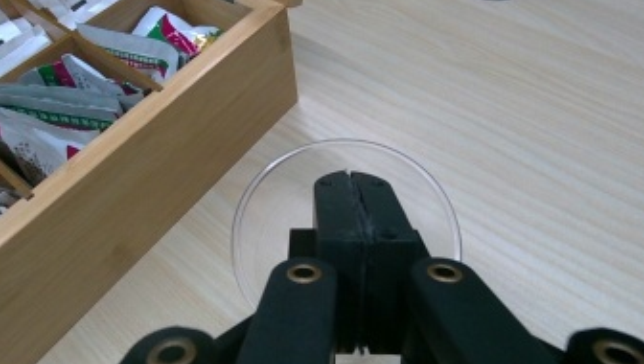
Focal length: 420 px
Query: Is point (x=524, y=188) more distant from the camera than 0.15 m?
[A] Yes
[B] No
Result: [A]
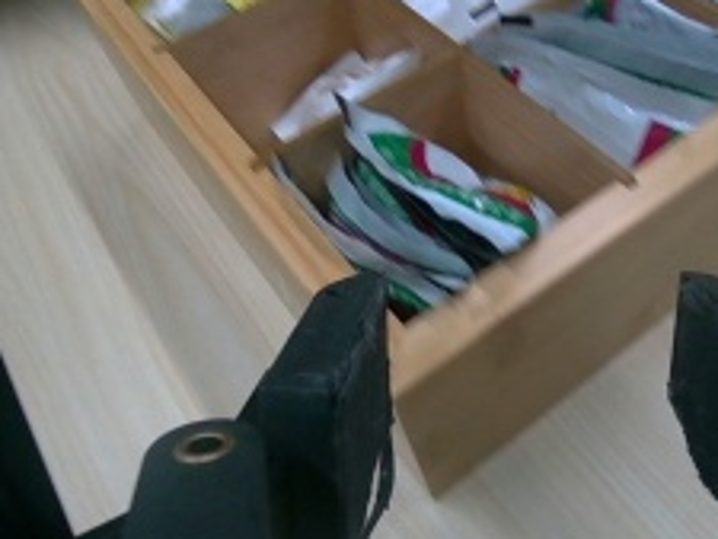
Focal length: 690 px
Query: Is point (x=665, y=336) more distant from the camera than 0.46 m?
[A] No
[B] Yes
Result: [A]
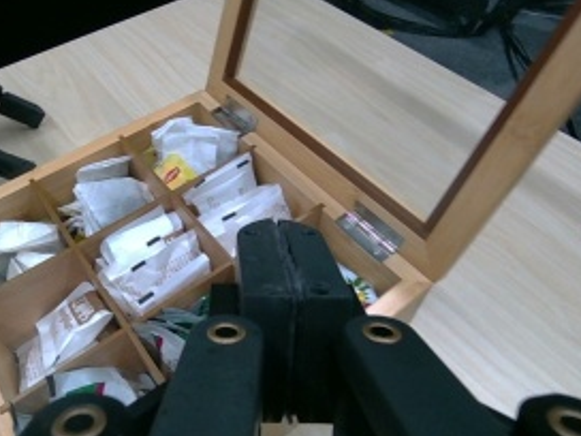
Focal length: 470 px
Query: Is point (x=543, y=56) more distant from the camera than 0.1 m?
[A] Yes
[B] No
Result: [A]
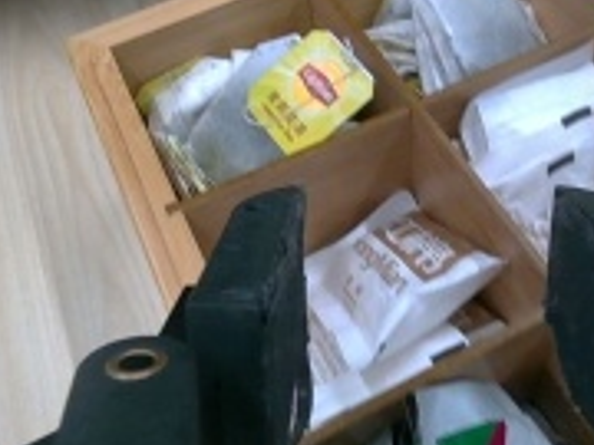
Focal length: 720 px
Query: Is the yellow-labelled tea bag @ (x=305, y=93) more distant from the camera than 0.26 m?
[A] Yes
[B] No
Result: [B]
